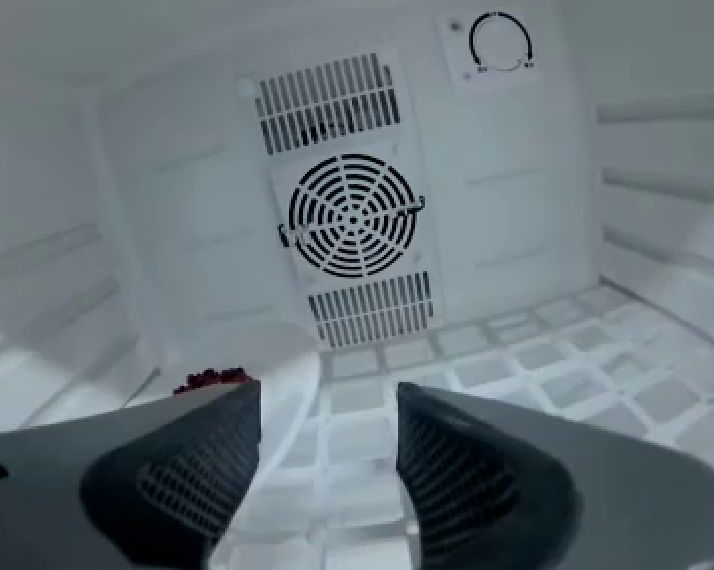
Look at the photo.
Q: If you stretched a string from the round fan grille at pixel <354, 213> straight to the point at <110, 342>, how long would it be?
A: 0.186 m
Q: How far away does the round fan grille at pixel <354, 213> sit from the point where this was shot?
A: 0.186 m
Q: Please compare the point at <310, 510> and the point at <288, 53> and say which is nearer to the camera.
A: The point at <310, 510>
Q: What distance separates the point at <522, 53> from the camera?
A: 0.153 m
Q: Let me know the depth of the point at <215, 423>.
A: 0.080 m
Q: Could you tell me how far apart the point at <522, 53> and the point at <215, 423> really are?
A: 0.251 m
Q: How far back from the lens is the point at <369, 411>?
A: 0.158 m
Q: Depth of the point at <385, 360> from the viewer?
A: 0.196 m
